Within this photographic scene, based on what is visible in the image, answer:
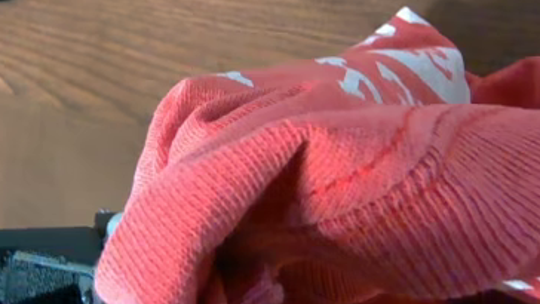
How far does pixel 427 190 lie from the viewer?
8.2 centimetres

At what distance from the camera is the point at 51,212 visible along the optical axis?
15.69 inches

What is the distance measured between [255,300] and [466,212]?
1.42 inches

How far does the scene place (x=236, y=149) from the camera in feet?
0.260

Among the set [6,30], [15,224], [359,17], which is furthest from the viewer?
[6,30]

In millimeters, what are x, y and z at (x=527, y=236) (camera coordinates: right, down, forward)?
(40, 13, 85)

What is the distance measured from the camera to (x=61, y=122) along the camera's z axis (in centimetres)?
40.6

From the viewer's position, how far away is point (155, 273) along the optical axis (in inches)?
2.75

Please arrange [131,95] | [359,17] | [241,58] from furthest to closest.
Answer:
[131,95], [241,58], [359,17]

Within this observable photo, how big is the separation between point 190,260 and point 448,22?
0.272 m

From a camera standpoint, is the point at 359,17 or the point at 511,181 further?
the point at 359,17

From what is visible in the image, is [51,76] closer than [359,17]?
No

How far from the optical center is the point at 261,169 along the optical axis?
78 millimetres

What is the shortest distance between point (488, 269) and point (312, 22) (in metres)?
0.267

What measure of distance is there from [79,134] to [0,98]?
118 millimetres

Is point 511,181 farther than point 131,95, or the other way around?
point 131,95

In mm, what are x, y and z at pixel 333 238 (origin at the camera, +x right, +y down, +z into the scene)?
(10, 14, 85)

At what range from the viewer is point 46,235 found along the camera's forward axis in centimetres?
12.7

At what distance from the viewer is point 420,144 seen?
0.278 ft

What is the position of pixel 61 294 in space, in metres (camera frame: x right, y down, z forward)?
(-0.056, 0.038, 0.125)

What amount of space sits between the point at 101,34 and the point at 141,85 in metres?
0.069

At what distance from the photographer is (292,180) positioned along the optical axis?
8.4cm
